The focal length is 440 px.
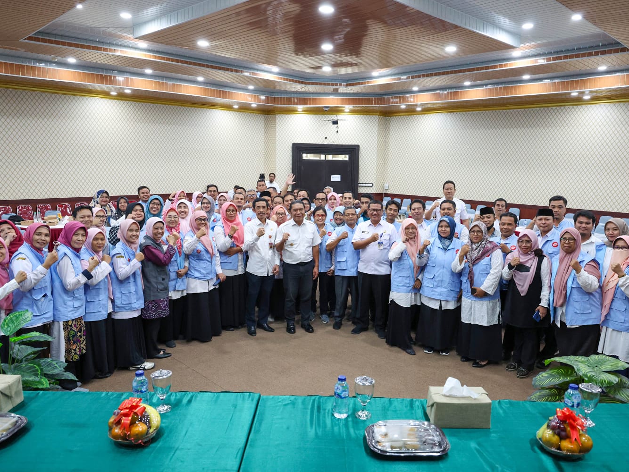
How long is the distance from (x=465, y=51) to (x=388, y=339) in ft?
17.3

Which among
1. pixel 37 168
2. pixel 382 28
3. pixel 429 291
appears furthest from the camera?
pixel 37 168

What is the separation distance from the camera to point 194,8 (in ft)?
20.0

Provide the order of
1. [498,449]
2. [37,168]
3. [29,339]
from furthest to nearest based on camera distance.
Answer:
[37,168]
[29,339]
[498,449]

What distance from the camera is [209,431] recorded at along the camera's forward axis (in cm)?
222

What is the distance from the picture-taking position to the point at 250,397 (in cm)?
253

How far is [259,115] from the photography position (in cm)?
1392

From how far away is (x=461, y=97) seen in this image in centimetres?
1079

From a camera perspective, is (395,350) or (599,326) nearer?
(599,326)

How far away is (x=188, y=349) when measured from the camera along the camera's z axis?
523 centimetres

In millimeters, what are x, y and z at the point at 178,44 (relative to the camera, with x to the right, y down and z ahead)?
(-2329, -3291, 7627)

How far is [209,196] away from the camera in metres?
7.92

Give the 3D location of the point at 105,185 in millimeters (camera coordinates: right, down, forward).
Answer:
(-5335, -1282, 11391)

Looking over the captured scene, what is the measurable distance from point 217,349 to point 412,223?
9.01 feet

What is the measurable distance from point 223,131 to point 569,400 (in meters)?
12.4

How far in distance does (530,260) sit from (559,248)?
623 millimetres

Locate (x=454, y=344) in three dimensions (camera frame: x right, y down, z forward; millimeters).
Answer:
(1684, 1311, 5287)

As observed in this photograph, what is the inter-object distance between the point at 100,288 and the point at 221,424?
2.47m

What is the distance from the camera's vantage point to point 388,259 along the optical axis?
5576 millimetres

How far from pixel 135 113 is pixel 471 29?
28.7ft

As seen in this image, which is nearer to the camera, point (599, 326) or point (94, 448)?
point (94, 448)

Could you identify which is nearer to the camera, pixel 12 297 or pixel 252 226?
pixel 12 297

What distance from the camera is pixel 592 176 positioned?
10.3 m
